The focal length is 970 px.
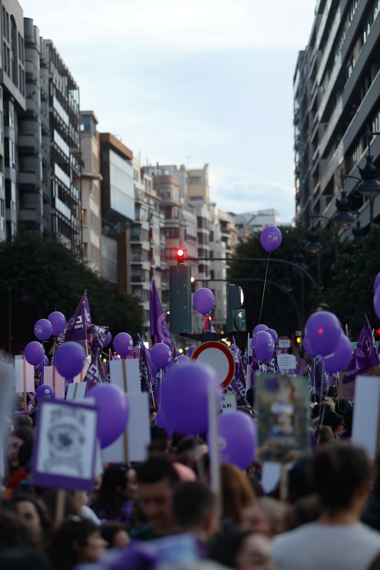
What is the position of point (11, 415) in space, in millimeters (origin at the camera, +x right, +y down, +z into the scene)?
(-2101, 1541, 11453)

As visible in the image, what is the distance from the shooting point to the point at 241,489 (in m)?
5.08

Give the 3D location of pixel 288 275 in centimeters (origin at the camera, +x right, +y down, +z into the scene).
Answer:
(545, -53, 5350)

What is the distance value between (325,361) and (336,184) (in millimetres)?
50651

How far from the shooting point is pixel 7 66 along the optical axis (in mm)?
63156

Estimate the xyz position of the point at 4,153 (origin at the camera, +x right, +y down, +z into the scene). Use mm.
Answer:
(-12280, -8696, 64312)

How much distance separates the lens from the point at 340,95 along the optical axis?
198 ft

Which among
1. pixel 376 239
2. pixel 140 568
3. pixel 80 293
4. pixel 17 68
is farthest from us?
pixel 17 68

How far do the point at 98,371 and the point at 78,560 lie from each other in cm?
830

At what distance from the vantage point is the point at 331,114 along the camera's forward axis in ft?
220

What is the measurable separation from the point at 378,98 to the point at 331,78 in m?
22.3

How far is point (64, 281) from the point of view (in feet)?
175

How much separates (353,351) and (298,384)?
836cm

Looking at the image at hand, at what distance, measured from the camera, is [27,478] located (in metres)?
6.75

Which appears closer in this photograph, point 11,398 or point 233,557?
point 233,557

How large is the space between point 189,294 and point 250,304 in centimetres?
4187

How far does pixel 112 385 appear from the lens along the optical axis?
6.68 metres

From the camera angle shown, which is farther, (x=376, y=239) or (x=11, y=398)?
(x=376, y=239)

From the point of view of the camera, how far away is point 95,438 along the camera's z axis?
528 cm

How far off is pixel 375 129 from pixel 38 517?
3884cm

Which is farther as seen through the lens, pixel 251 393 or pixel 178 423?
pixel 251 393

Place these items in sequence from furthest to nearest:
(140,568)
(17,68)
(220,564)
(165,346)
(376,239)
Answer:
(17,68), (376,239), (165,346), (220,564), (140,568)

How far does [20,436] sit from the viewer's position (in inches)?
298
